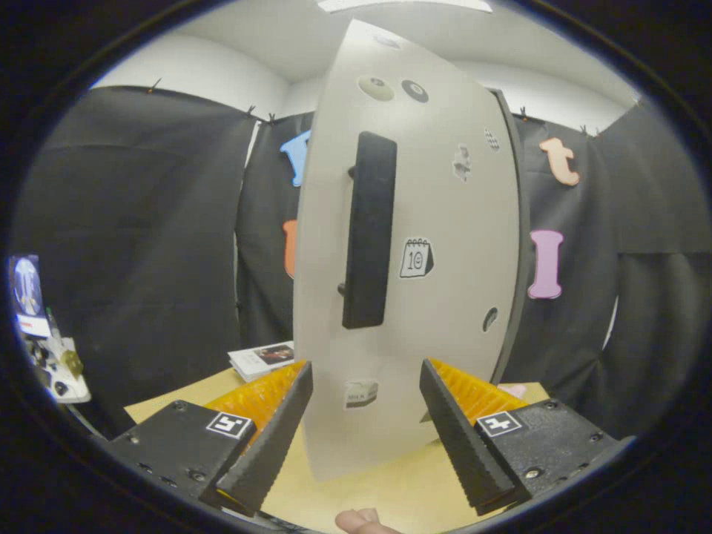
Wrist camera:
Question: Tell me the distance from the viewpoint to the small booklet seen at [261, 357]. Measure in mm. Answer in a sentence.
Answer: In this image, the depth of the small booklet seen at [261, 357] is roughly 683 millimeters.

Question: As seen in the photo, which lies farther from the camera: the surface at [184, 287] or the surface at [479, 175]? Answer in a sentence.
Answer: Of the surface at [184, 287] and the surface at [479, 175], the one sitting further away is the surface at [184, 287].

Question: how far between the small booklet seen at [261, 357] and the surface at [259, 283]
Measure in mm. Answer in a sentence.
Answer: In the real scene, the small booklet seen at [261, 357] and the surface at [259, 283] are separated by 490 millimeters, point to point.

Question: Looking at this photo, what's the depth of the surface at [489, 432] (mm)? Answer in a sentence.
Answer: Along the camera's viewing axis, the surface at [489, 432] is 61 millimeters out.

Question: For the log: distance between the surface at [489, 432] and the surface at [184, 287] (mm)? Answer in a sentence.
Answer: The segment joining the surface at [489, 432] and the surface at [184, 287] has a length of 1150 millimeters.

